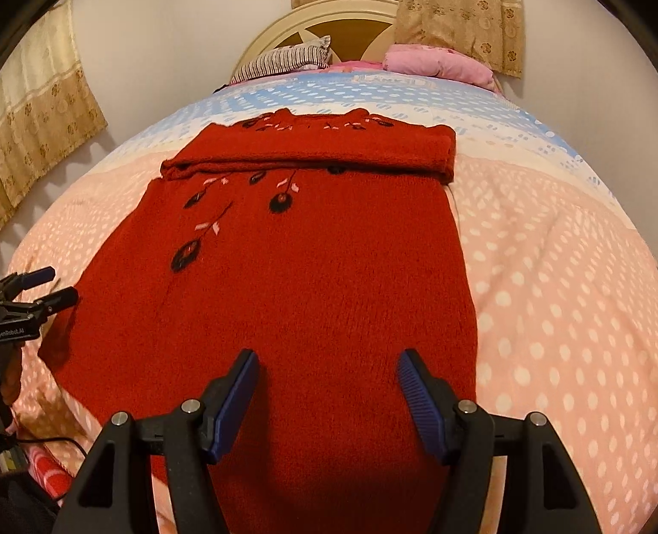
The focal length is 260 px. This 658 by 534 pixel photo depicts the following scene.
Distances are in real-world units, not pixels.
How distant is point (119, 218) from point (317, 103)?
18.33 inches

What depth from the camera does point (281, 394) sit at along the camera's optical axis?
0.357 ft

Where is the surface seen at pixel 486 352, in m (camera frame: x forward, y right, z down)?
(0.111, 0.080, 0.041)

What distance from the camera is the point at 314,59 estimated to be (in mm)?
1192

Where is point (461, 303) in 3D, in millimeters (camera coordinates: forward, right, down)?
(127, 70, 18)

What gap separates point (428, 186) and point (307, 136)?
0.166 metres

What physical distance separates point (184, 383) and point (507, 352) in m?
0.170

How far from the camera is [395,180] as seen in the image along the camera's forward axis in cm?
22.8

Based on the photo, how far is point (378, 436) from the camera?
3.62 inches

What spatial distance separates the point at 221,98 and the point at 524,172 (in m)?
1.106

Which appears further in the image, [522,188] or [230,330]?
[522,188]

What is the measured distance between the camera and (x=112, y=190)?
1.192ft

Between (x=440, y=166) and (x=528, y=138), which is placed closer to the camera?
(x=440, y=166)

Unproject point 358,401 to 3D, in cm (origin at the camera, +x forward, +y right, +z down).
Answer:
(10.3, 1.3, 5.8)

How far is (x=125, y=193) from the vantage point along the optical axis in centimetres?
33.4

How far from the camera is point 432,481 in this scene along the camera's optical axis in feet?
0.245

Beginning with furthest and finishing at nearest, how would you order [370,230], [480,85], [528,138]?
[480,85], [528,138], [370,230]

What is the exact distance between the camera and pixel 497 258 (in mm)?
155

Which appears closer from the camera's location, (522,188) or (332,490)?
(332,490)

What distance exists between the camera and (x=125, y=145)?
2.124 ft

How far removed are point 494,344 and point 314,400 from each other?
95 millimetres

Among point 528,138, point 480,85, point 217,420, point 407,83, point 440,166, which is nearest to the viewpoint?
point 217,420

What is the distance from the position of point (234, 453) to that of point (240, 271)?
0.109m
